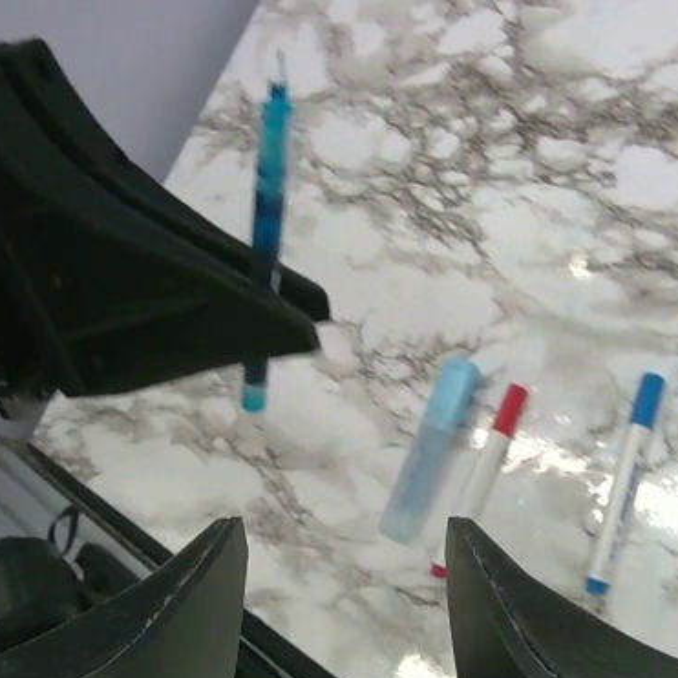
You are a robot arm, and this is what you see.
<question>Leave the rightmost of the two items and take the other. Which one gets taken, the blue pen at pixel (278, 108) or the red cap at pixel (505, 424)? Format: JSON</question>
<answer>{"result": "the blue pen"}</answer>
<question>Suppose a person claims the red cap at pixel (505, 424) is farther from the lens than the blue pen at pixel (278, 108). Is that person right or wrong? Format: JSON</question>
<answer>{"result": "right"}</answer>
<question>If a background remover erased everything farther away than the nearer of the red cap at pixel (505, 424) and the blue pen at pixel (278, 108), would the red cap at pixel (505, 424) survive? Format: JSON</question>
<answer>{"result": "no"}</answer>
<question>To push the red cap at pixel (505, 424) off the nearer of the photo's left and right edges, which side of it do I poke, left or right? Format: JSON</question>
<answer>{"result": "left"}</answer>
